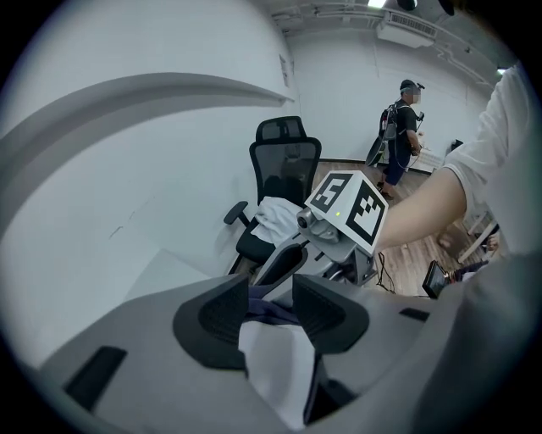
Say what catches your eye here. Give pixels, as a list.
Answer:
- person [406, 128]

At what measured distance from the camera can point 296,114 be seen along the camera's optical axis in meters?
2.25

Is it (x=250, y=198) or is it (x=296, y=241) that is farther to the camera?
(x=250, y=198)

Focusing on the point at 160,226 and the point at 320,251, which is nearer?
the point at 320,251

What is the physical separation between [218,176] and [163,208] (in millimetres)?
445

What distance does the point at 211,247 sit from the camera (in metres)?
0.89

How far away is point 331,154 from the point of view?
2.63 meters

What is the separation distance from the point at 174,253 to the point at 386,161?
12.881 feet

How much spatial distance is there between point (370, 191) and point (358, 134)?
317.3 cm

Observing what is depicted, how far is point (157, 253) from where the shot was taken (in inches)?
20.56

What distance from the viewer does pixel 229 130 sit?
0.89m

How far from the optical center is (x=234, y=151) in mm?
980

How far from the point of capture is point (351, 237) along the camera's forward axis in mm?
107

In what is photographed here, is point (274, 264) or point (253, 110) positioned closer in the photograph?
point (274, 264)

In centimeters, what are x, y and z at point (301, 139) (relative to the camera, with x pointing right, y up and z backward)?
(19.8, 48.7, -74.7)

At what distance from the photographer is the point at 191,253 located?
734mm

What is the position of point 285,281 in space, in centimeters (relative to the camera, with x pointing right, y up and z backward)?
(1.6, -7.4, -13.3)

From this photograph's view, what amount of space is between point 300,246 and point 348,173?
10.9cm
